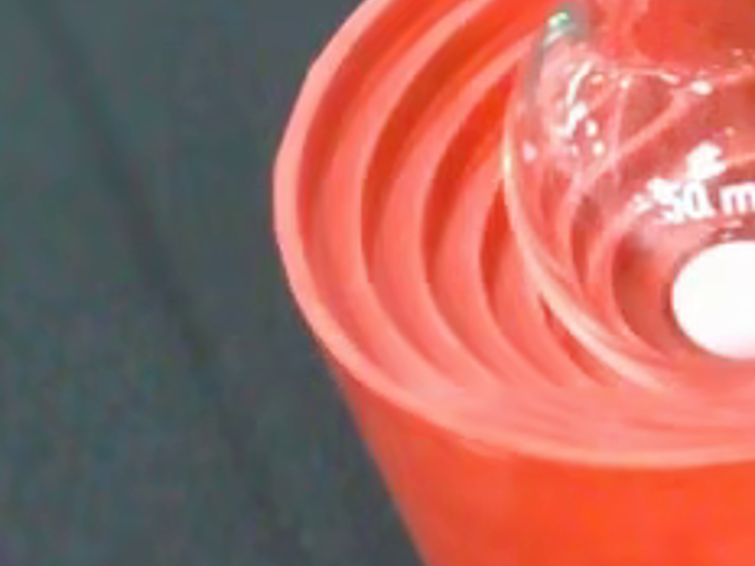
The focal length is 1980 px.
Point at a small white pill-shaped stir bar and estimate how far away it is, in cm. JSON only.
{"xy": [737, 304], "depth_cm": 17.9}
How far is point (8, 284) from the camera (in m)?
0.273
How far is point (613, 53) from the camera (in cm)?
18.1
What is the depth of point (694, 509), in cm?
16.5
